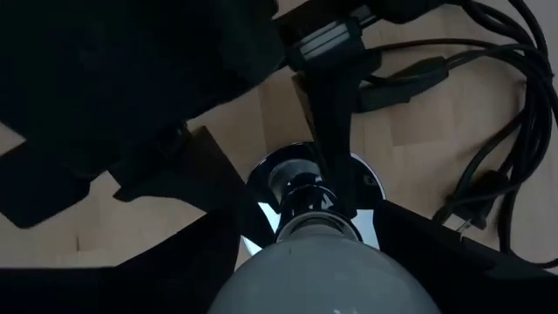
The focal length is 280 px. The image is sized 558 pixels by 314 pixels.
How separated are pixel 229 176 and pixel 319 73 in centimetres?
5.8

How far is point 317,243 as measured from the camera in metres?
0.063

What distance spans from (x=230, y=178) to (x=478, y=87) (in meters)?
0.183

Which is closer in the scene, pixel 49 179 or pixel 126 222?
pixel 49 179

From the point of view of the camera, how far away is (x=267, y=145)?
0.660ft

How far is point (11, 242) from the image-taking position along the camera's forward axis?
0.704ft

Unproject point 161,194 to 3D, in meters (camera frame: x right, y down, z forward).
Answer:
(-0.041, 0.013, 0.098)

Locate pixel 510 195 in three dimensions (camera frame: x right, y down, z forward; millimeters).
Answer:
(158, 26, 191)

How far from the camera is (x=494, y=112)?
19.4 cm

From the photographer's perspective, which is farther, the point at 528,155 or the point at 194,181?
the point at 528,155

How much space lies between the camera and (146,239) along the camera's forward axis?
21.0 cm

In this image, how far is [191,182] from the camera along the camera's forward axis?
99mm

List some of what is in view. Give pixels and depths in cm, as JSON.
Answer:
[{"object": "bulb", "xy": [323, 279], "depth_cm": 5.5}]

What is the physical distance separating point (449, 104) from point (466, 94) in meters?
0.013

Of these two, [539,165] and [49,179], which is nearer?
[49,179]

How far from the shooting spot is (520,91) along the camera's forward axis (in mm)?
193

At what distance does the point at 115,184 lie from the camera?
0.683 ft

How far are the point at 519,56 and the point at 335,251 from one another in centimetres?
20.4
